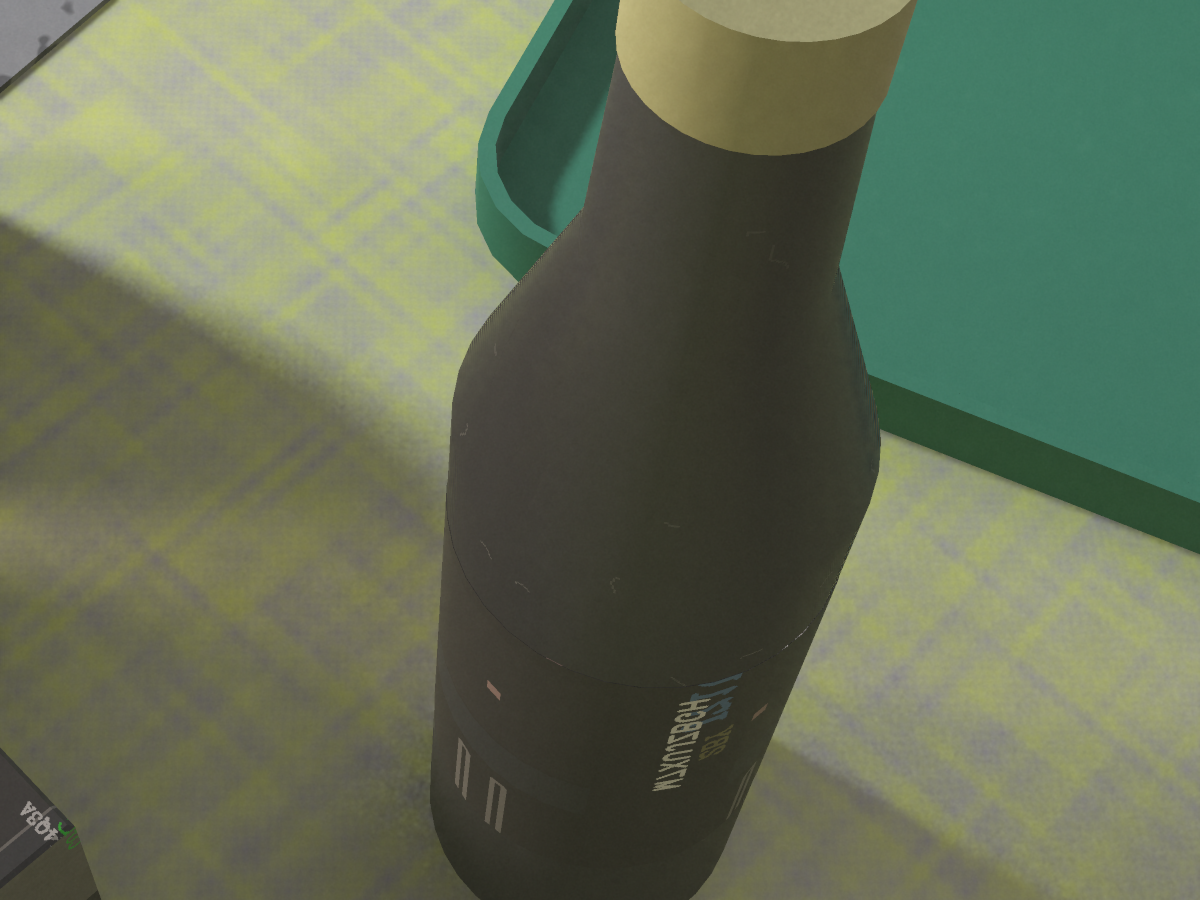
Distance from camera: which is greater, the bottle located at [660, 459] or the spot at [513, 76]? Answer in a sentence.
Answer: Between the bottle located at [660, 459] and the spot at [513, 76], the greater distance from the camera belongs to the spot at [513, 76].
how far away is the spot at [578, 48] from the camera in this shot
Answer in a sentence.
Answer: From where the picture was taken, the spot at [578, 48] is about 49.4 cm away.
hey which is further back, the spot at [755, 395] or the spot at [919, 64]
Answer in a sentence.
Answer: Comparing how far the spot at [755, 395] and the spot at [919, 64] are from the camera, the farther is the spot at [919, 64].
